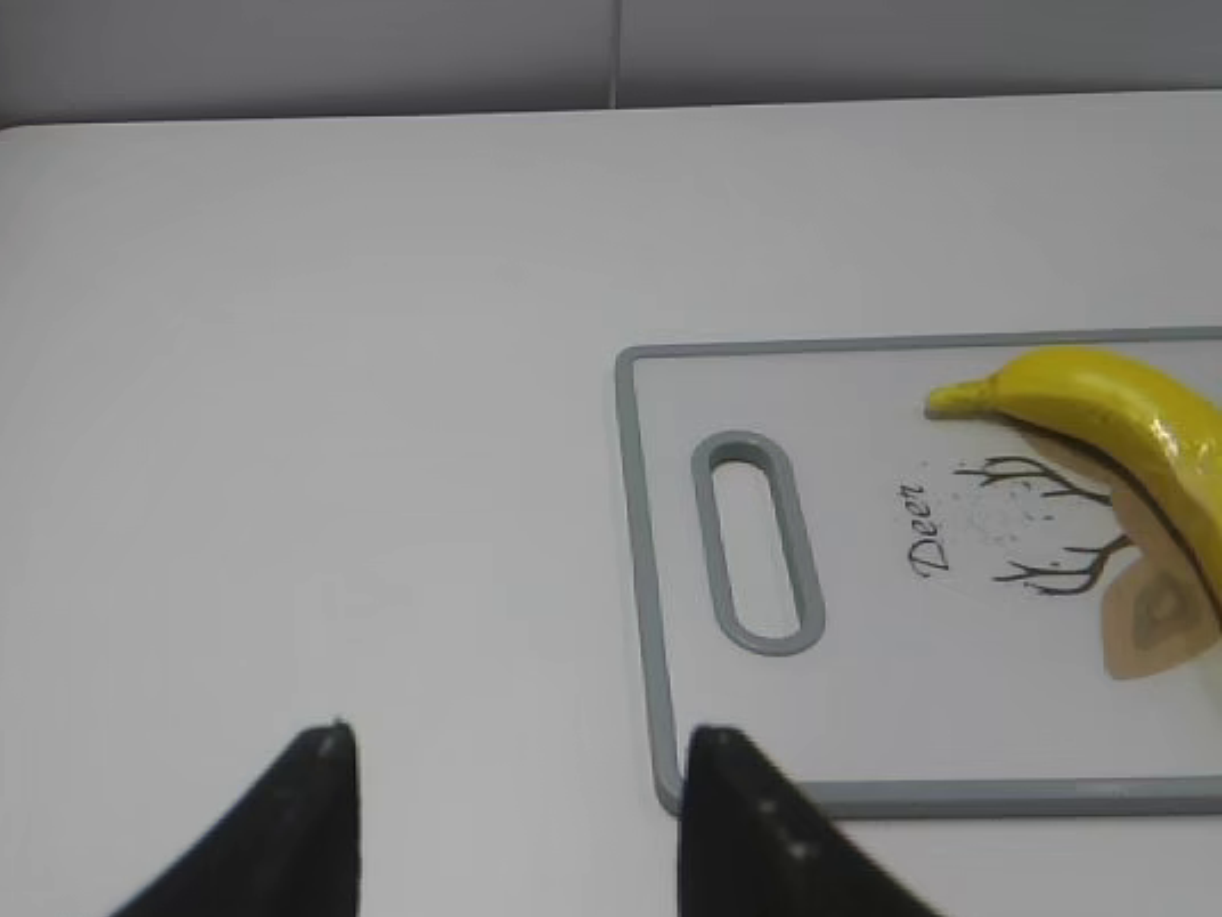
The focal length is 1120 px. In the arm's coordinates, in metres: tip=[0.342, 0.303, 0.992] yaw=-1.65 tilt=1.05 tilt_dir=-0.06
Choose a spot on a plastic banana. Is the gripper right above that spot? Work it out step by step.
Plastic banana: pixel (1115, 427)
Where the gripper would land: below the image
Gap right in the image ≈ 0.227 m
Gap up in the image ≈ 0.255 m
Image right, in the arm's axes = (cos(yaw), sin(yaw)) = (cos(-1.65), sin(-1.65)) = (-0.079, -0.997)
Image up, in the arm's axes = (-sin(yaw), cos(yaw)) = (0.997, -0.079)
Move = gap right × image right + gap up × image up = 0.227 × (-0.079, -0.997) + 0.255 × (0.997, -0.079) = (0.236, -0.246) m
New position = tip + move = (0.342, 0.303) + (0.236, -0.246) = (0.578, 0.057) m
Distance to move = √(0.236² + (-0.246)²) = 0.341 m
Lined up (within 0.02 m)? 0.341 ≥ 0.02, so no
